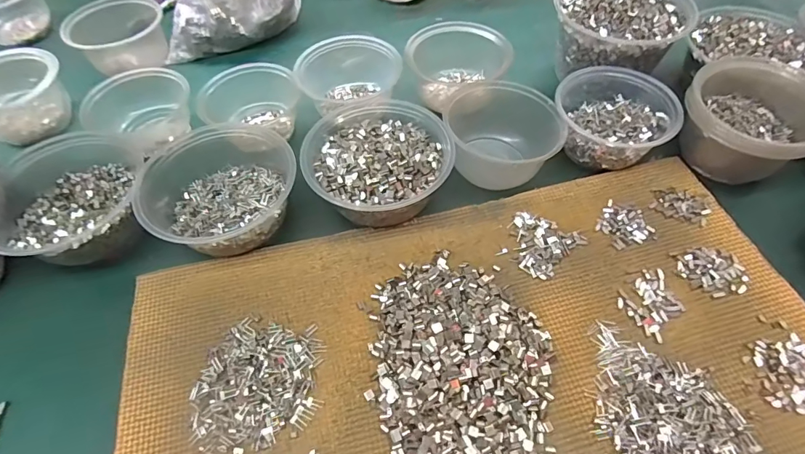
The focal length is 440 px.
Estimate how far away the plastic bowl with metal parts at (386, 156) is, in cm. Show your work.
Endpoints: (299, 163), (454, 163)
Physical size ≈ 15.0 cm
Size in the image = 454 - 299 = 155 px
Distance = focal length · physical size / size in the image = 440 · 15.0 / 155 = 42.6 cm
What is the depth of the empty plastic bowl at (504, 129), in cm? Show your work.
Endpoints: (444, 123), (566, 124)
Physical size ≈ 12.4 cm
Size in the image = √((566 - 444)² + (124 - 123)²) = 122 px
Distance = focal length · physical size / size in the image = 440 · 12.4 / 122 = 44.7 cm
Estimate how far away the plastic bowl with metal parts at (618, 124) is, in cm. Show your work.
Endpoints: (557, 111), (683, 111)
Physical size ≈ 13.0 cm
Size in the image = 683 - 557 = 126 px
Distance = focal length · physical size / size in the image = 440 · 13.0 / 126 = 45.4 cm
